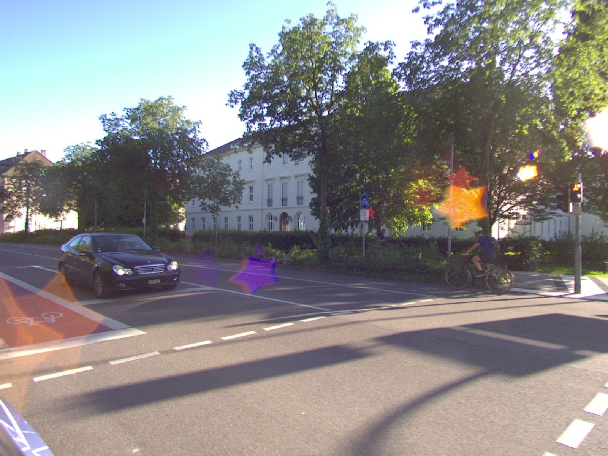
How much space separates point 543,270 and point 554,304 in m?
8.73

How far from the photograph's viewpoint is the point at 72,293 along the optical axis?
8999 millimetres

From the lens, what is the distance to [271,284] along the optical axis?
35.7ft

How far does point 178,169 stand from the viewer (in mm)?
27711

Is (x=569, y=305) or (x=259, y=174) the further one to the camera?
(x=259, y=174)

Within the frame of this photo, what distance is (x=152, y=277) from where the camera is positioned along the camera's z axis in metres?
8.44

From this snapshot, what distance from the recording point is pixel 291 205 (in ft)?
155

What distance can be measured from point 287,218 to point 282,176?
217 inches

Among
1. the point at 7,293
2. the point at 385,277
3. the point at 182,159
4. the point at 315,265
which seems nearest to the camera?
the point at 7,293

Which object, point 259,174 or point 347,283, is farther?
point 259,174

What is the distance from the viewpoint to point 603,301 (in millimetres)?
8758

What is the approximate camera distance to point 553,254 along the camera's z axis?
20.2m

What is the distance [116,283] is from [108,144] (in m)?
20.3

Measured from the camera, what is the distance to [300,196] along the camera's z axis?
152 feet

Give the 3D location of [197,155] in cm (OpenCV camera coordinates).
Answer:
(-746, -495, 2674)

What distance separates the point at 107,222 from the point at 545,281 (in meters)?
50.8

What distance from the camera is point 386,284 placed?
11.4 m

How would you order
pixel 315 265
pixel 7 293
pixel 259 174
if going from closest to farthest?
1. pixel 7 293
2. pixel 315 265
3. pixel 259 174

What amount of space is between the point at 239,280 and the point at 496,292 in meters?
7.29

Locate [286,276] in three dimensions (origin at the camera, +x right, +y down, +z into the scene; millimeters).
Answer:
(-615, 1656, 13386)

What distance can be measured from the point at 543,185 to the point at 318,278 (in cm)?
1215

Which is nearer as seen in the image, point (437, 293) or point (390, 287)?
point (437, 293)

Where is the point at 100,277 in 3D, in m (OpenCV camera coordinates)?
(-4.33, 1.02, 8.14)
